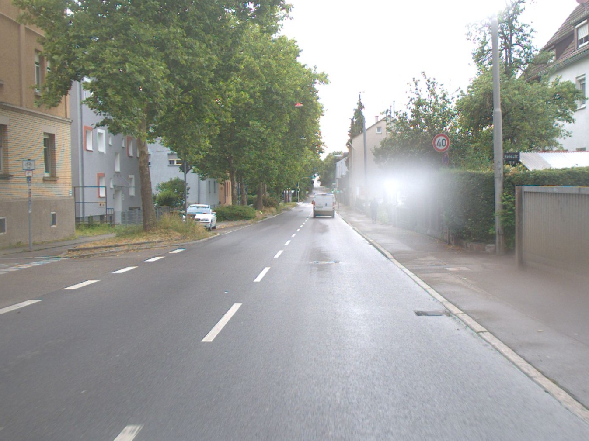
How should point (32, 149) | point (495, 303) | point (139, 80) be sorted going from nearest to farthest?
point (495, 303) < point (139, 80) < point (32, 149)

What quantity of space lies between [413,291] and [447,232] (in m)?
12.9

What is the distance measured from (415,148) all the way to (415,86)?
285cm

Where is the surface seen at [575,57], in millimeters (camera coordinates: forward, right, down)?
(28999, 11870, -6575)

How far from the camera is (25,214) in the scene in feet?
92.3

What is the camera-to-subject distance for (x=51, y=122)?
3102cm

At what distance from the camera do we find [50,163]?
31.6 m

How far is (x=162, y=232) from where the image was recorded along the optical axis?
2719cm

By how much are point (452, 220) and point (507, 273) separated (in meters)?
8.14

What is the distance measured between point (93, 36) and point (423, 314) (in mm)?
15141

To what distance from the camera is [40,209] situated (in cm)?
2955

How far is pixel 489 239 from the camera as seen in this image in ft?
64.4

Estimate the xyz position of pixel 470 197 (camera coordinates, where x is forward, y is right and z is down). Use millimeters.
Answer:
(20093, 5073, -635)

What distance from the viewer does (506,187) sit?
61.8 feet

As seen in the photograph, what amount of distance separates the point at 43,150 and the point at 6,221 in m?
4.61

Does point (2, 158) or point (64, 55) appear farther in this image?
point (2, 158)

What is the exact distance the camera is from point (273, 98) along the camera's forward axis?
50367 mm

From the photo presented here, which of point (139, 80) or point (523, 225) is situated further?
point (139, 80)

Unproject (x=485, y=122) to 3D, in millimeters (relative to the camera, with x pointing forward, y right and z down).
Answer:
(26657, 7320, -3616)

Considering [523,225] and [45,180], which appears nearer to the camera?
[523,225]

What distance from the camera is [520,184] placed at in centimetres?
1852

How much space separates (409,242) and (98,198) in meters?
26.8

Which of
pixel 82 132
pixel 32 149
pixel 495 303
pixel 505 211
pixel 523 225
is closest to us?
pixel 495 303
